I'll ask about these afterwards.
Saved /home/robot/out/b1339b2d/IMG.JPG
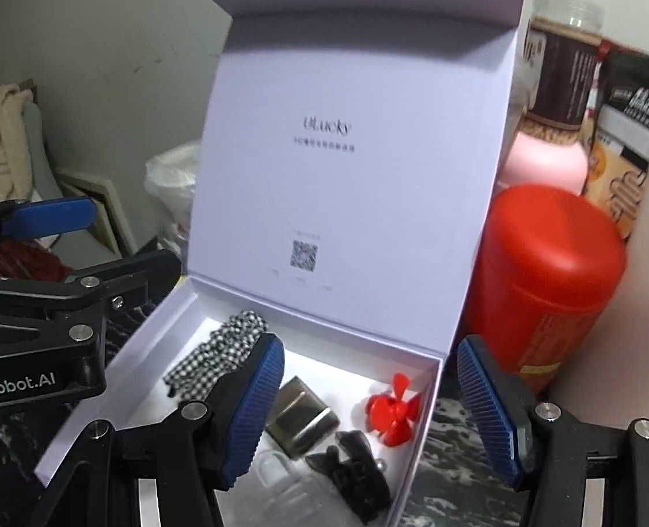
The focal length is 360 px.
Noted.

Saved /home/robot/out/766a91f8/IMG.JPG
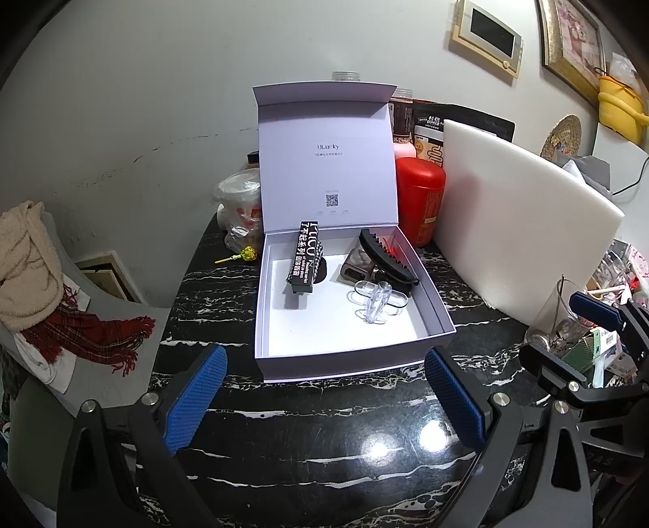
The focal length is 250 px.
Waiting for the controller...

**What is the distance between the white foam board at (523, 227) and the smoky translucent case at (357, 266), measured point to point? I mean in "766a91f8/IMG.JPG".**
256 millimetres

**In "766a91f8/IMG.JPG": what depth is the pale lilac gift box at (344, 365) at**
262 millimetres

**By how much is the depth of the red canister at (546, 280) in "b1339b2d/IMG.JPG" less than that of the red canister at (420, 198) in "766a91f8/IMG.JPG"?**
224 millimetres

